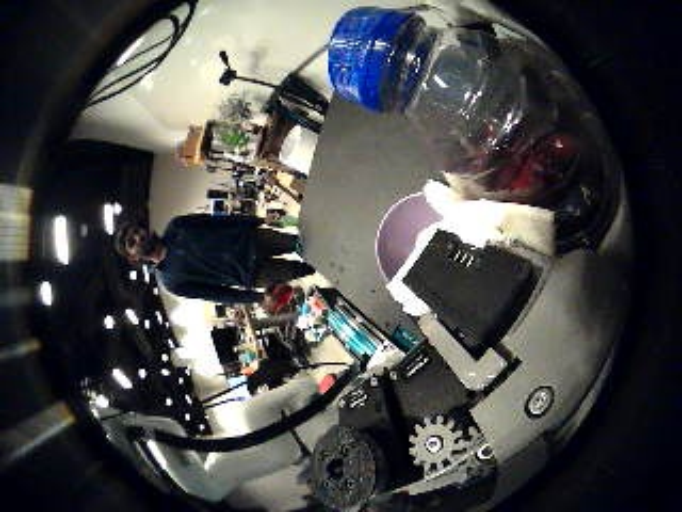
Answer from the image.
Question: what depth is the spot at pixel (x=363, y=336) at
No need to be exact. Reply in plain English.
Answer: The z-distance from the camera to the spot at pixel (x=363, y=336) is 0.54 meters.

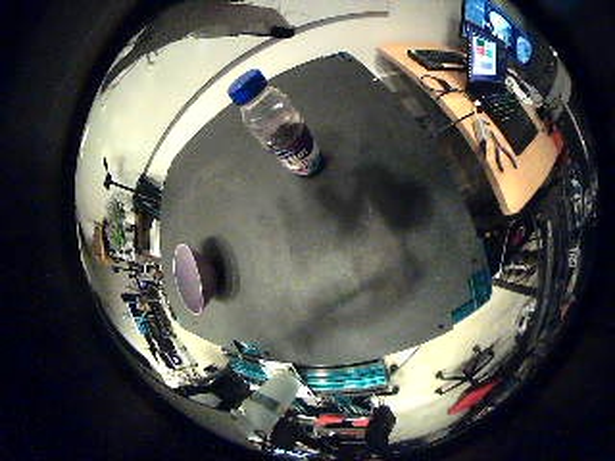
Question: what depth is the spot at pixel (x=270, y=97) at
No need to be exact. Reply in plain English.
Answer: The z-distance from the camera to the spot at pixel (x=270, y=97) is 0.12 meters.

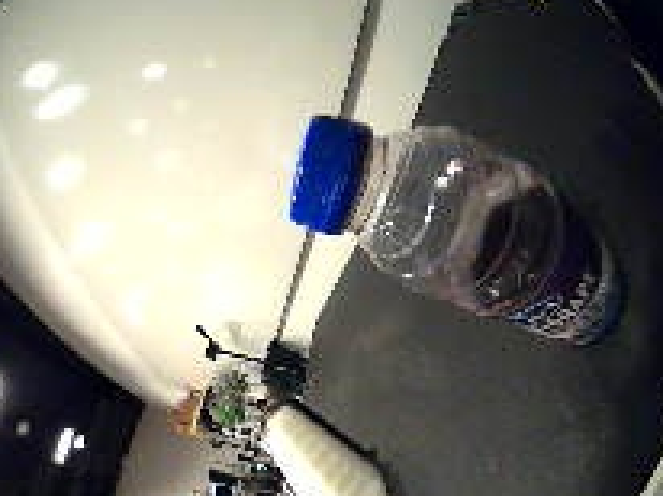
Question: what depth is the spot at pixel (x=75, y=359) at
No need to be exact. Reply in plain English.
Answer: The z-distance from the camera to the spot at pixel (x=75, y=359) is 2.64 meters.

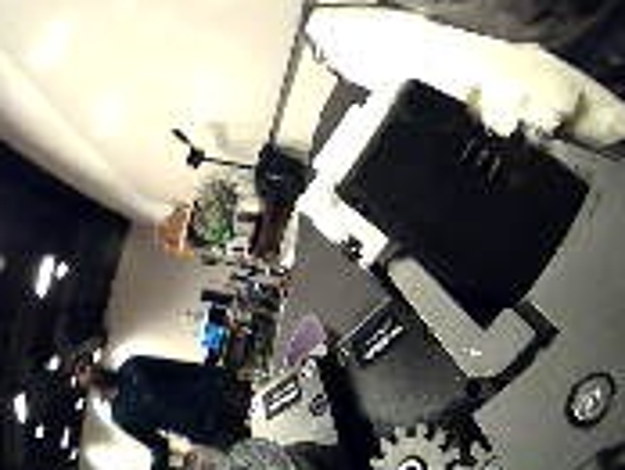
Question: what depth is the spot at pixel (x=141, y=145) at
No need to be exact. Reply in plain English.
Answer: The z-distance from the camera to the spot at pixel (x=141, y=145) is 1.40 meters.

